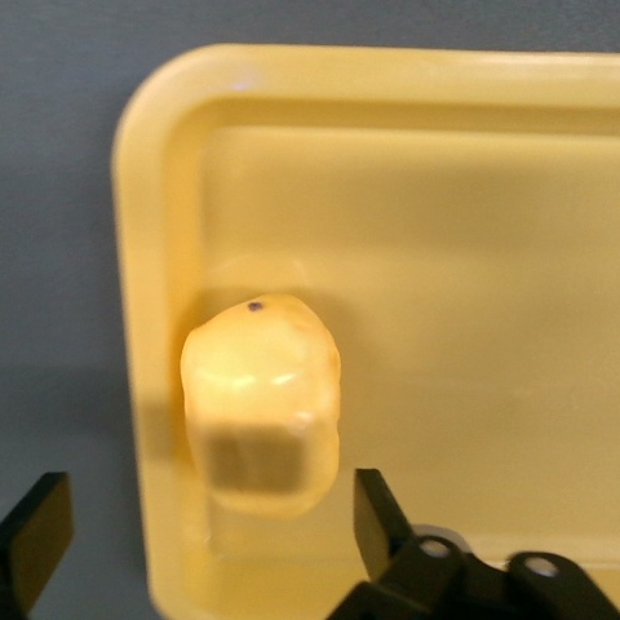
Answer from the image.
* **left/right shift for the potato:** 0.6 inches right
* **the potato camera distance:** 6.1 inches
